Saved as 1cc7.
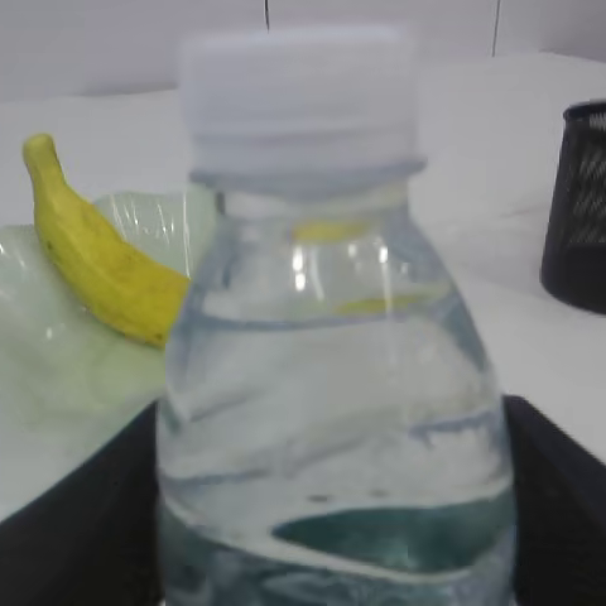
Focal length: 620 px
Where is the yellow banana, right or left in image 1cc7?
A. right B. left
B
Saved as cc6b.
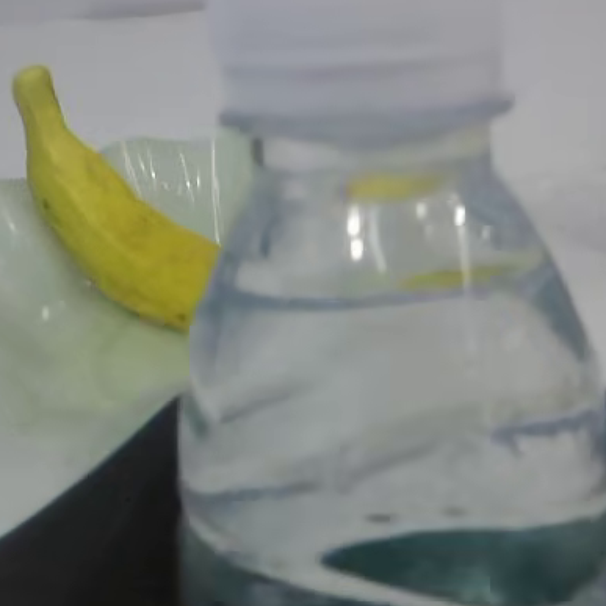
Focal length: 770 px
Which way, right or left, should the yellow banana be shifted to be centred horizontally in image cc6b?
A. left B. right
B
